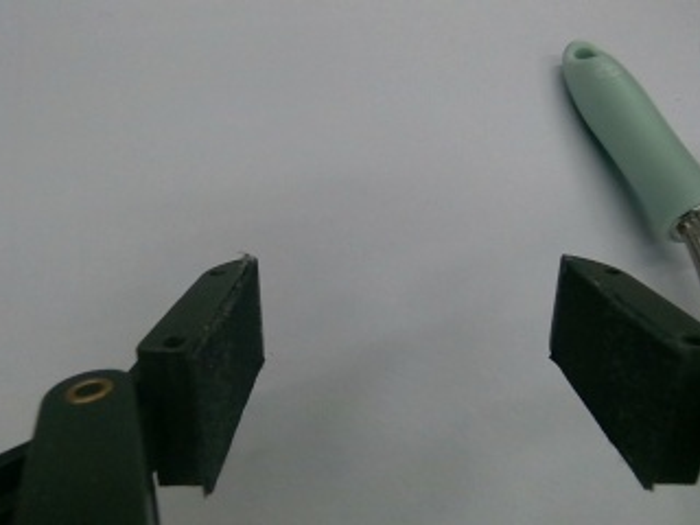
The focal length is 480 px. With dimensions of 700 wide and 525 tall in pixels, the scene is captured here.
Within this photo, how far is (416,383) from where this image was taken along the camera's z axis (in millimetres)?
141

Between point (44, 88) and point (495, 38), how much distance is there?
223 mm

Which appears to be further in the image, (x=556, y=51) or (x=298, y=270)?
(x=556, y=51)

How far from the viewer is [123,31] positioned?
0.231m

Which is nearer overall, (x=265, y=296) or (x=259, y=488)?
(x=259, y=488)

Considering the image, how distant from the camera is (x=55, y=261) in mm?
155

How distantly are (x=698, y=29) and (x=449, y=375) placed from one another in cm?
29.2

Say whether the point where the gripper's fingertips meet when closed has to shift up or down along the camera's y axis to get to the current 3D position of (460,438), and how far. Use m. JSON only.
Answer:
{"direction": "down", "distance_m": 0.043}

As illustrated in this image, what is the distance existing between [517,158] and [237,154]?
11.7 cm

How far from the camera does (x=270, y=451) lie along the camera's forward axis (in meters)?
0.128

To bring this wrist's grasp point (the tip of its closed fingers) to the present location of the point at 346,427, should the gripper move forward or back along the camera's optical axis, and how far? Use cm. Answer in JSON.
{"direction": "forward", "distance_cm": 2.1}

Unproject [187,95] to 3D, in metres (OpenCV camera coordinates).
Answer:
(-0.071, -0.073, 0.208)

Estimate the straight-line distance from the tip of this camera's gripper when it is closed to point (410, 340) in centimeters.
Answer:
4.2

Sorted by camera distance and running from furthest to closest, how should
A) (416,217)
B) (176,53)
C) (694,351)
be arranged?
1. (176,53)
2. (416,217)
3. (694,351)

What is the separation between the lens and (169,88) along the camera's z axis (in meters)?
0.209

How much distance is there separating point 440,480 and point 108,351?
10.2cm

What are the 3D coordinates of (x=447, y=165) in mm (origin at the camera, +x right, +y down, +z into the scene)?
(40, -40, 195)

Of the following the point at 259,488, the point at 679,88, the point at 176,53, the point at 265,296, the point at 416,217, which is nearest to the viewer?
the point at 259,488

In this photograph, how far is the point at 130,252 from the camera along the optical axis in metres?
0.159

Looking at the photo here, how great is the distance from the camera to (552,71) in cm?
24.3

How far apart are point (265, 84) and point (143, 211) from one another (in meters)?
0.086

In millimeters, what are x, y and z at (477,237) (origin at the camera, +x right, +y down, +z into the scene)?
(48, -9, 175)

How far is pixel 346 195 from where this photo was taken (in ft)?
0.595

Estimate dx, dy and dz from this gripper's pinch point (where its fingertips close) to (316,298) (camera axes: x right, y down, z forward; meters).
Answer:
(-0.023, 0.005, 0.043)

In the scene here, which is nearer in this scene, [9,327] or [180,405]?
[180,405]

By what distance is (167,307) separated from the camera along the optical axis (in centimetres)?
14.9

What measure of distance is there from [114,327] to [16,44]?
0.163 m
